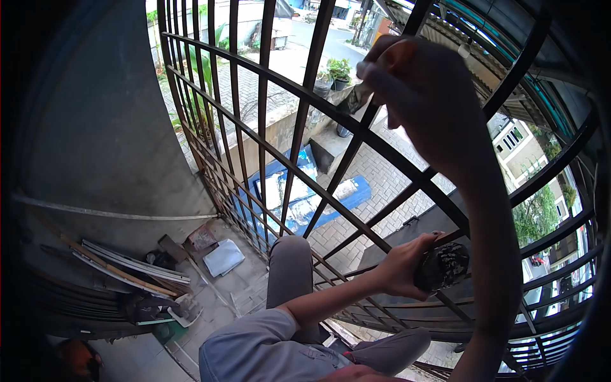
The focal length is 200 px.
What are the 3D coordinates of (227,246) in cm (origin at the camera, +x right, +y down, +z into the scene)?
(-81.6, 51.4, 174.9)

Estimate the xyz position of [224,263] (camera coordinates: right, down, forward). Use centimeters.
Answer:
(-84.3, 67.7, 168.8)

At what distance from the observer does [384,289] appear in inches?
13.19

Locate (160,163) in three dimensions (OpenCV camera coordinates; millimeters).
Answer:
(-944, -193, 955)

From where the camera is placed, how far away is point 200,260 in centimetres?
168.0

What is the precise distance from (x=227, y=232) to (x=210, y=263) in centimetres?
39.1

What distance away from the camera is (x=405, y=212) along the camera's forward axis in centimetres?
277.6

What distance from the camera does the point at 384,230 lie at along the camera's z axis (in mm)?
2581

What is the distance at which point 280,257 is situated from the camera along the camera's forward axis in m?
0.568

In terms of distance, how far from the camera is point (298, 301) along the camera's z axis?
1.370ft

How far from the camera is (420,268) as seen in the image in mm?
296

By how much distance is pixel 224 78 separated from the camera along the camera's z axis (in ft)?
10.871

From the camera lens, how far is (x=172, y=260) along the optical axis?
1.380m
